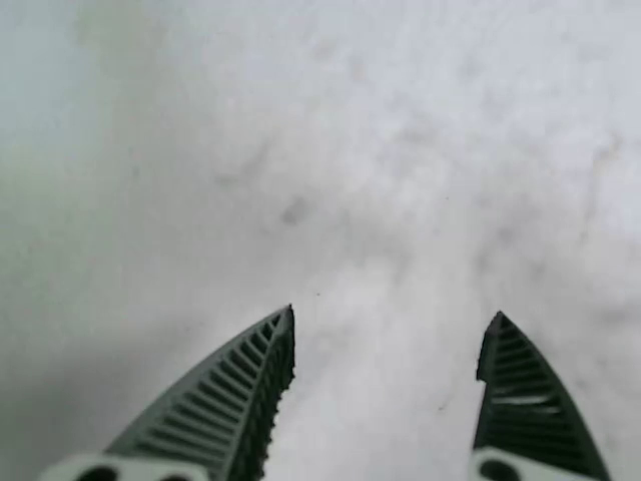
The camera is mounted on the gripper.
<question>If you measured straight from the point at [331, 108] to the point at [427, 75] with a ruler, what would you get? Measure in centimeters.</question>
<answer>3.3 centimeters.</answer>
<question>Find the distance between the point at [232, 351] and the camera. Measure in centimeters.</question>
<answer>10.3 centimeters.</answer>
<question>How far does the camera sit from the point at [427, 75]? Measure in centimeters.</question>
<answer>14.8 centimeters.</answer>
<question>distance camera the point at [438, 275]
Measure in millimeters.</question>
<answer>146 millimeters.</answer>
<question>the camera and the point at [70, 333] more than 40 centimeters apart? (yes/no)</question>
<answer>No.</answer>
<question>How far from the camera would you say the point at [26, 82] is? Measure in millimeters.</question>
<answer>151 millimeters.</answer>
